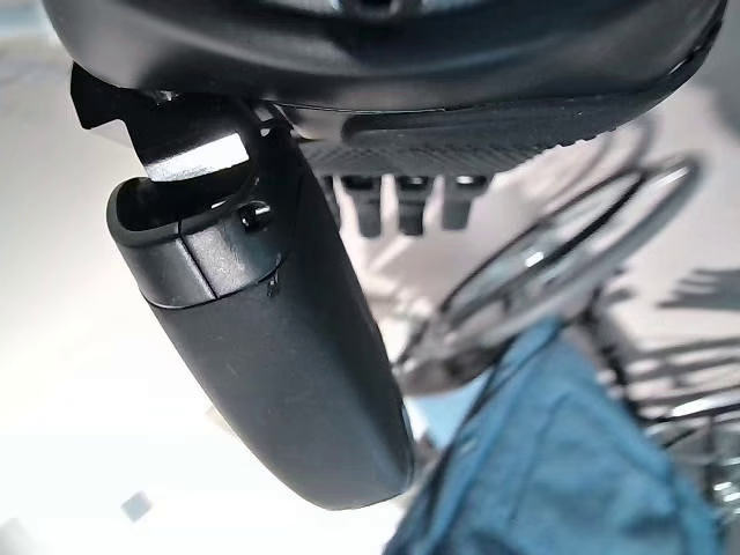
- is the surface at (443,156) further away than 2.2 inches from cam
- yes
- Distance from camera to the surface at (341,278): does it exceed 1 inch?
- yes
- What is the distance between the camera and the surface at (265,362), in inches? No need to be exact.
- Looks like 3 inches.
- farther from camera: the surface at (444,67) than the surface at (244,385)?
- no
- Could you estimate how far the surface at (333,251) is from the camera, in inches? No need to be exact.
- About 3 inches.
- Estimate the distance that separates the surface at (444,67) and the surface at (265,362). In inches, please. No need to be exact.
- Close to 2 inches.
- Under 5 inches from the camera, the surface at (195,316)?
- yes
